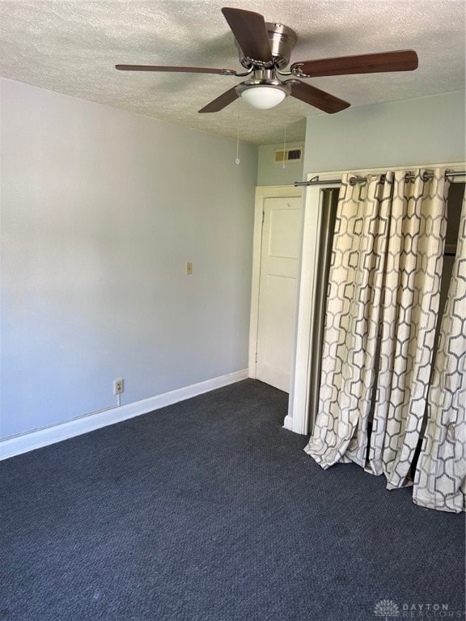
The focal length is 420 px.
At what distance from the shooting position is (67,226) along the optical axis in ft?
9.70

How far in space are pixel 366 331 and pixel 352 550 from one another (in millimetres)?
1271

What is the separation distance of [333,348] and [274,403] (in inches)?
47.4

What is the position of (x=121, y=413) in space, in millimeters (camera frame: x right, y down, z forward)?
(-917, 851, 3473)

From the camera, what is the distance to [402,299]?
2.56m

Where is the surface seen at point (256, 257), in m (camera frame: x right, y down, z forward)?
(0.24, -0.55, 4.35)

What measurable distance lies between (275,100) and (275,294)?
2611 millimetres

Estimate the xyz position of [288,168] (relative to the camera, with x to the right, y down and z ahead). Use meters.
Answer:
(0.52, -1.33, 3.94)

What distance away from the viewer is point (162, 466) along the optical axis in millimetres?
2828

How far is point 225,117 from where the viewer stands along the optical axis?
3.12 metres

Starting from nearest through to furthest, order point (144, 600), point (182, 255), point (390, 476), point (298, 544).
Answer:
1. point (144, 600)
2. point (298, 544)
3. point (390, 476)
4. point (182, 255)

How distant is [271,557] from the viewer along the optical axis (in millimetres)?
2068

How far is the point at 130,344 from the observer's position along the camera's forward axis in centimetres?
346

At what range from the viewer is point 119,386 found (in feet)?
11.3

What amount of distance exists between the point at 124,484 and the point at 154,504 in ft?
0.97

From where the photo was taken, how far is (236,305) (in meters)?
4.33

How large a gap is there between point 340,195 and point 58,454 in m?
2.62

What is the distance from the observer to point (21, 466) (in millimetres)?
2771

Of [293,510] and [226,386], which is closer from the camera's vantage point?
[293,510]

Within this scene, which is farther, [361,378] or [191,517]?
[361,378]

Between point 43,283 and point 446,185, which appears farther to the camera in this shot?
point 43,283

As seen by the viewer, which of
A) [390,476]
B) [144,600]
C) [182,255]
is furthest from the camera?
[182,255]

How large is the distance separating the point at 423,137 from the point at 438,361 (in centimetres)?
134
